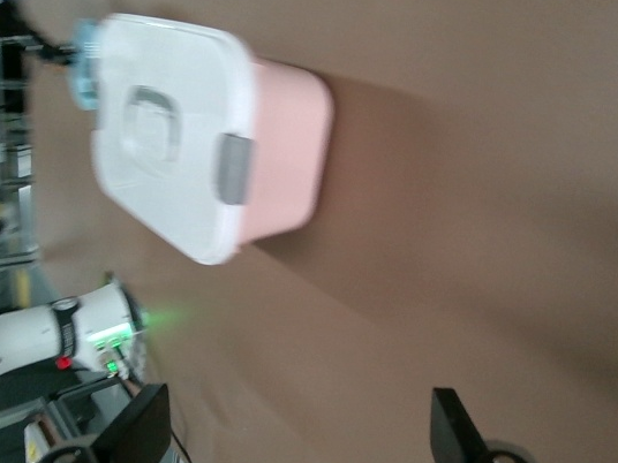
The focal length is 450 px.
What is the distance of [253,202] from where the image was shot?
46.2 centimetres

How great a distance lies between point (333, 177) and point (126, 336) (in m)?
0.707

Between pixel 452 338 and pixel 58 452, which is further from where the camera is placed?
pixel 452 338

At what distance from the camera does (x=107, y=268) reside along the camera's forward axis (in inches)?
42.76

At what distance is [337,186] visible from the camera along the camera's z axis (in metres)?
0.533

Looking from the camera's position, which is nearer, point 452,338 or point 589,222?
point 589,222

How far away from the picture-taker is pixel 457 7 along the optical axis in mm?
405

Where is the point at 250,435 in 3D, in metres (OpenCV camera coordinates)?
(-0.094, 0.335, 0.730)

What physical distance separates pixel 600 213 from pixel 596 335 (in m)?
0.100

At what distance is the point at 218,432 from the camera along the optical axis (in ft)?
2.634

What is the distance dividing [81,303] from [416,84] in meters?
0.857

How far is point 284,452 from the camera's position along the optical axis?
0.669 m

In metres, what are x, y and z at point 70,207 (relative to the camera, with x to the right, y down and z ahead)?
(-0.636, -0.063, 1.226)

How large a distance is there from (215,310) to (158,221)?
27.1cm

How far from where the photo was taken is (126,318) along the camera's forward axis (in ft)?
3.279

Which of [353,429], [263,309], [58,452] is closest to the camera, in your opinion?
[58,452]

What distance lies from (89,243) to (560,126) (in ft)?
3.651

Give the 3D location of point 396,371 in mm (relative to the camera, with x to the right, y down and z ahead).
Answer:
(99, 159, 499)

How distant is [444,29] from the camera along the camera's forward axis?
0.415 meters

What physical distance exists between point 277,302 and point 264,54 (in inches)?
13.37

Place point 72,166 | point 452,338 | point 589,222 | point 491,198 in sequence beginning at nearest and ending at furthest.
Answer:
point 589,222
point 491,198
point 452,338
point 72,166

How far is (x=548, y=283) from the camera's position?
373mm

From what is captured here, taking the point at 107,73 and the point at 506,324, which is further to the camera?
the point at 107,73
